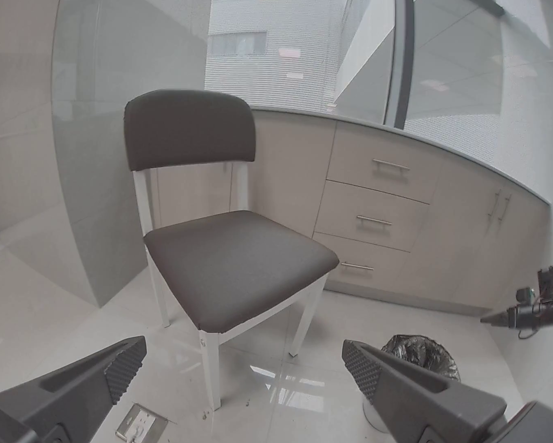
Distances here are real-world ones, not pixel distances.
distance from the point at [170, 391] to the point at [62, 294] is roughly 72.5 centimetres
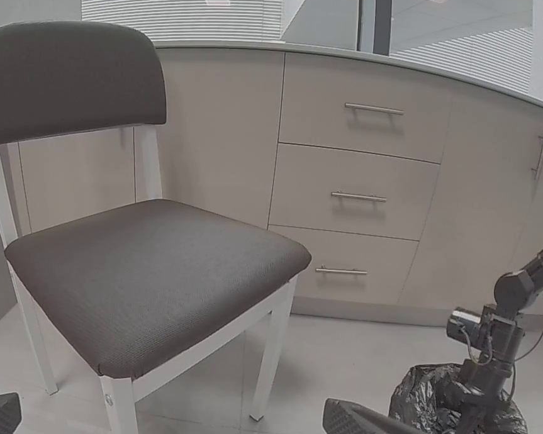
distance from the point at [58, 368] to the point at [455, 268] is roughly 119.5 centimetres
